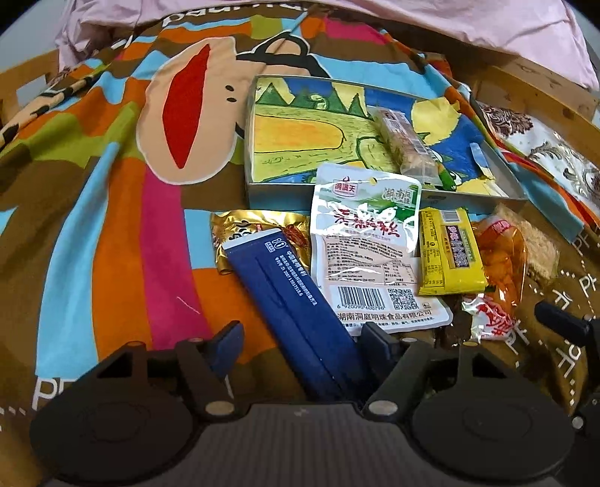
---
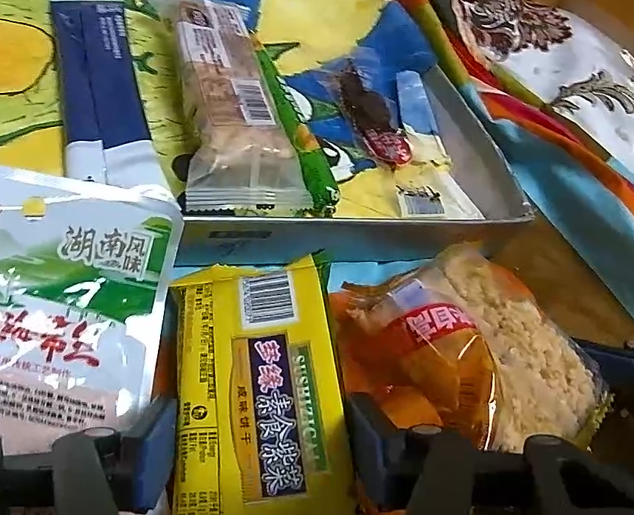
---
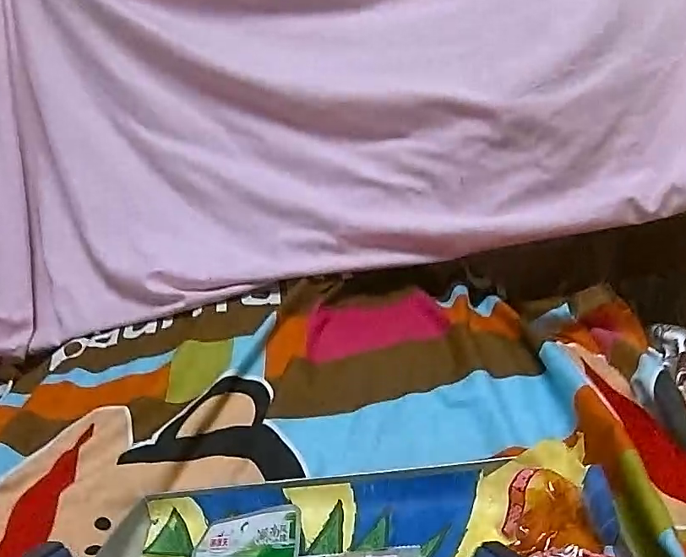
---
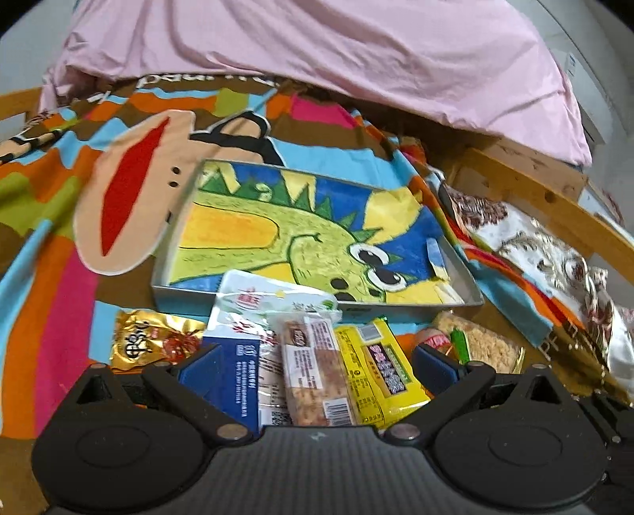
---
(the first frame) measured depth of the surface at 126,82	10 inches.
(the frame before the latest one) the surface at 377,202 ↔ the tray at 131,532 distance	18 inches.
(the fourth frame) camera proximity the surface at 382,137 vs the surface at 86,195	The surface at 86,195.
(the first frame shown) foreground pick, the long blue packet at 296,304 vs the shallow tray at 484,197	The long blue packet.
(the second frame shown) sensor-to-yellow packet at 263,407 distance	6 inches.
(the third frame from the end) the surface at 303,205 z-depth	10 inches.
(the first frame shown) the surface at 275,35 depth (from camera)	15 inches.
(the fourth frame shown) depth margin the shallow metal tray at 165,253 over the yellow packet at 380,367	2 inches.
